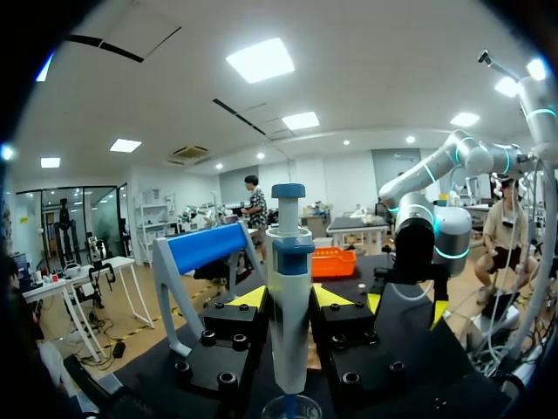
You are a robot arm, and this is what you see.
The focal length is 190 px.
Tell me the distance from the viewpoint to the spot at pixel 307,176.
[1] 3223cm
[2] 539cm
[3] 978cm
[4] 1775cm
2
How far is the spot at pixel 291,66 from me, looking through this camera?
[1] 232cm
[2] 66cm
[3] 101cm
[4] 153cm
4
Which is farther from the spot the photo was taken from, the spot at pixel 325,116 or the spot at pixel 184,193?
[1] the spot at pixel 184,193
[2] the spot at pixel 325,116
1
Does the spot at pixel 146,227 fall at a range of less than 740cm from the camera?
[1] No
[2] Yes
2
